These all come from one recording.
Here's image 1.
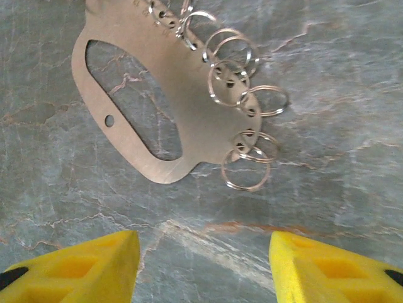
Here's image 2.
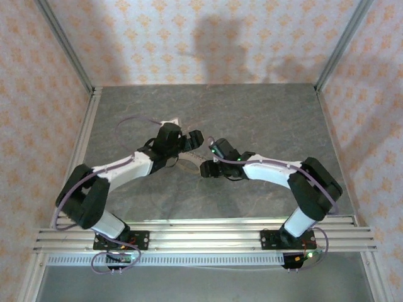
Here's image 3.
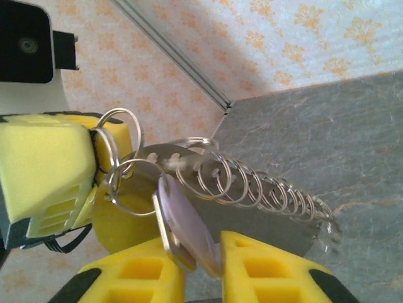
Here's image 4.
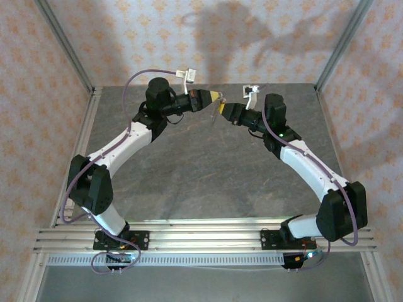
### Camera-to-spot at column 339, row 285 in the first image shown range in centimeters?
5.7 centimetres

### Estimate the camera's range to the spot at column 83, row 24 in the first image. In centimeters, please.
16.8 centimetres

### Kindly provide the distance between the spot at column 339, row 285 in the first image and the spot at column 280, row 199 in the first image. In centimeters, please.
6.1 centimetres

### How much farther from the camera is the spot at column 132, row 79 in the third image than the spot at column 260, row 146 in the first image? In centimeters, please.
60.4 centimetres

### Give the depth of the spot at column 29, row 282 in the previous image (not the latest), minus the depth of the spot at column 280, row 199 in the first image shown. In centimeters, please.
52.0 centimetres

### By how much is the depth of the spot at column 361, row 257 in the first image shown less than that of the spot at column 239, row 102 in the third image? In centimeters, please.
72.5 centimetres

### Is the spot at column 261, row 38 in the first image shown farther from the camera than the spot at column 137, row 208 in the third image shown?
Yes

